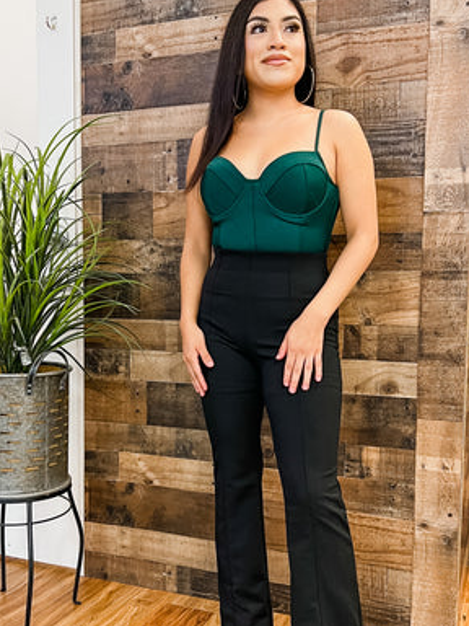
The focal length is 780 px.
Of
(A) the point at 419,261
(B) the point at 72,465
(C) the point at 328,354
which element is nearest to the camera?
(C) the point at 328,354

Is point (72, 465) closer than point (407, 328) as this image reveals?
No

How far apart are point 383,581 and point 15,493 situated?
1.02m

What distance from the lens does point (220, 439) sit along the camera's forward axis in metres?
1.83

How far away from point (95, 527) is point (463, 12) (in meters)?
1.80

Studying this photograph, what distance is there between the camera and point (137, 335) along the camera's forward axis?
2.37 meters

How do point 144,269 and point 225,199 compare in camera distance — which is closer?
point 225,199

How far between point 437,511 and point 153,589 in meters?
0.91

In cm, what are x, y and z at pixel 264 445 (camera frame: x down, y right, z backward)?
(38, 9, -226)

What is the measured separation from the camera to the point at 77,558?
2.48 meters

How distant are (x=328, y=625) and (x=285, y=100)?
117 cm

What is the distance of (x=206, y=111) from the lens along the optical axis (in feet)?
7.42

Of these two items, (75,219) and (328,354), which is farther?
(75,219)

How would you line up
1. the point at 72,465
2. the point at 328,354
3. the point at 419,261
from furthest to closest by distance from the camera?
1. the point at 72,465
2. the point at 419,261
3. the point at 328,354

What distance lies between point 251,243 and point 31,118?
43.2 inches

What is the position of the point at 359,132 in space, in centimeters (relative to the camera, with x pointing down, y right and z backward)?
(-40, 28, -178)

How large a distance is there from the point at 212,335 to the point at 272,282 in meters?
0.20

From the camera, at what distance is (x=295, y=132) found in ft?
5.81

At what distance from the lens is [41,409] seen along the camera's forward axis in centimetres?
205

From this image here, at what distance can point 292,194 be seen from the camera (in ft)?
5.65

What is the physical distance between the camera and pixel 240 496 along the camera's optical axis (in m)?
1.83

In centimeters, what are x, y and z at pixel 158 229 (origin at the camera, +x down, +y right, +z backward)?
(-25, -23, -233)

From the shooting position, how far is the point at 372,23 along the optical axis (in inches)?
81.6
